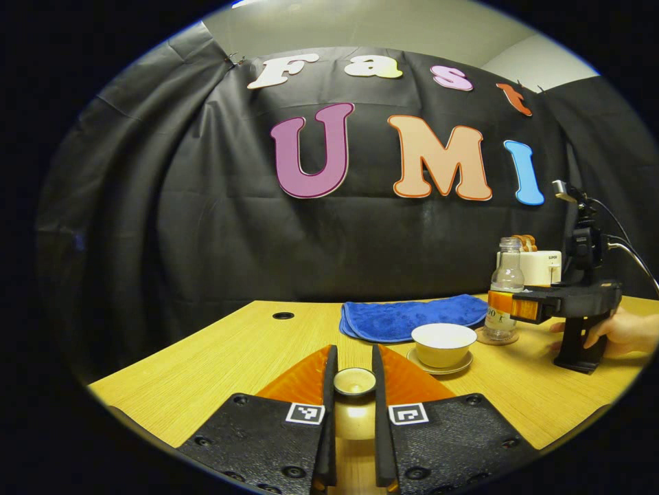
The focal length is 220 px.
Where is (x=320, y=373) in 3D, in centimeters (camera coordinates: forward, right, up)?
(10.7, -0.7, -8.2)

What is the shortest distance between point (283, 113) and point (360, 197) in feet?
1.40

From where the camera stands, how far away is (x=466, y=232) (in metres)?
0.55

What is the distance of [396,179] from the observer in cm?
56.2

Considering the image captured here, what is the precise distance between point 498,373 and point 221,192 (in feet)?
2.54

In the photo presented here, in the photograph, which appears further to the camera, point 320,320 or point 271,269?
point 271,269

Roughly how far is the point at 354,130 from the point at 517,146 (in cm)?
64.2

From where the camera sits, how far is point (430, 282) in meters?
0.58

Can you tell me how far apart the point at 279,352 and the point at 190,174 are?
0.60m

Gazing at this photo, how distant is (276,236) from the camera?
60.5cm

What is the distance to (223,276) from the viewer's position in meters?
0.59

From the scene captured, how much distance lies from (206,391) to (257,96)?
92.7 cm

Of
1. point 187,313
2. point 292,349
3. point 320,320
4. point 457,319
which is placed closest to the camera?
point 292,349

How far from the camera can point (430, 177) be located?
552 millimetres

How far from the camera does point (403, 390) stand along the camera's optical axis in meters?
0.08

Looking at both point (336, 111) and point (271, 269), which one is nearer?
point (336, 111)

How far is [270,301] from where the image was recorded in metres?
0.62

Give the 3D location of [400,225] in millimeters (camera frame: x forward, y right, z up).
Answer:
(570, 192, 68)

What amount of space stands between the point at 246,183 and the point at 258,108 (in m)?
0.34

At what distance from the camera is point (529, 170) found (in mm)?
519

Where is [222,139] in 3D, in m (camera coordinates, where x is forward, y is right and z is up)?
(0.581, -0.366, 0.398)

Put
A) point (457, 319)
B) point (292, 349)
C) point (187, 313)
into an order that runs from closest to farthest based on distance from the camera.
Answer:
point (292, 349) → point (457, 319) → point (187, 313)

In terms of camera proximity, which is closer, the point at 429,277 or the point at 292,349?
the point at 292,349
